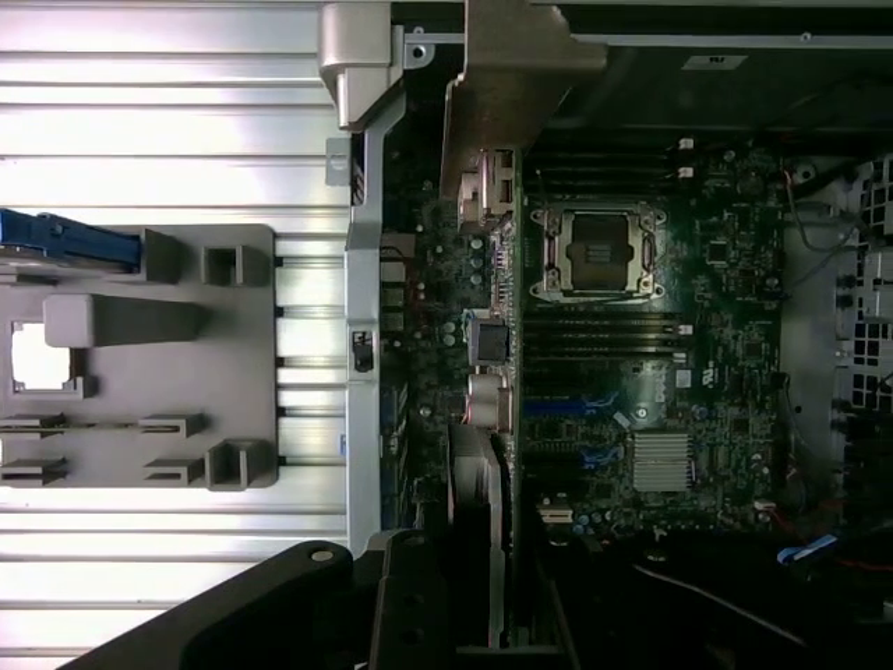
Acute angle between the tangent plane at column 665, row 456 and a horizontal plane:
2°
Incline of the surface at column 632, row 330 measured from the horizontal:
1°
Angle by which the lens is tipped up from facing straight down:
2°
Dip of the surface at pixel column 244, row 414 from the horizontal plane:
2°
